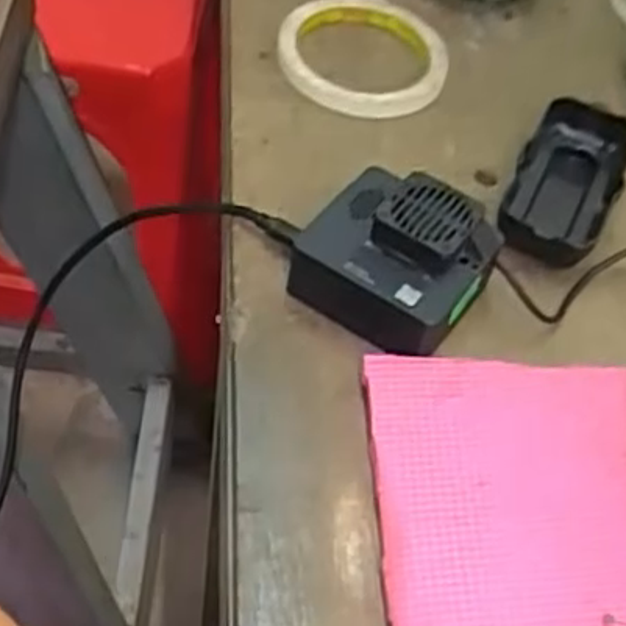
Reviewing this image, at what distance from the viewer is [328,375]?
1.380 ft

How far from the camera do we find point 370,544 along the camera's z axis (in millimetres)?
372

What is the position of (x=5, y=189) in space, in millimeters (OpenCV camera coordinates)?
(-236, -92, 732)

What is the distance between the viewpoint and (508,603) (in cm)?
35.2

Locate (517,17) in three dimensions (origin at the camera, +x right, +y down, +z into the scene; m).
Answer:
(0.128, -0.180, 0.619)

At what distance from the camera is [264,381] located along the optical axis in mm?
422

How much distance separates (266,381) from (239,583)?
99mm

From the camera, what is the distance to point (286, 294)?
45.0cm

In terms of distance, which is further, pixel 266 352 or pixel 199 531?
pixel 199 531

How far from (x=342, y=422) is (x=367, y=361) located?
2.9 cm

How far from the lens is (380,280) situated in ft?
1.384

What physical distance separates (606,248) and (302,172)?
0.161 meters

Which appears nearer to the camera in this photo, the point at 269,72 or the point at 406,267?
the point at 406,267

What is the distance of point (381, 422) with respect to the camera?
1.311 feet

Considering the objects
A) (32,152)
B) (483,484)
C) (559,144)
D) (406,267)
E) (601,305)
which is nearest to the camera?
(483,484)

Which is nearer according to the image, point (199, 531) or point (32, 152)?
point (32, 152)

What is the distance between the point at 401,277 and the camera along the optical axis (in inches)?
16.66

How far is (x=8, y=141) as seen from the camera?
27.24 inches

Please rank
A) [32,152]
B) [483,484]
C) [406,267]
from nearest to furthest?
[483,484] → [406,267] → [32,152]

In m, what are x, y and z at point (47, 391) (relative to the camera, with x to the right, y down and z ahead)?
(-0.348, 0.104, 1.212)

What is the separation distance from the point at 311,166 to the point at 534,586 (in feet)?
0.807

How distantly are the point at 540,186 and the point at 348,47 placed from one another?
0.469ft

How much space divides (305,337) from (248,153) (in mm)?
114
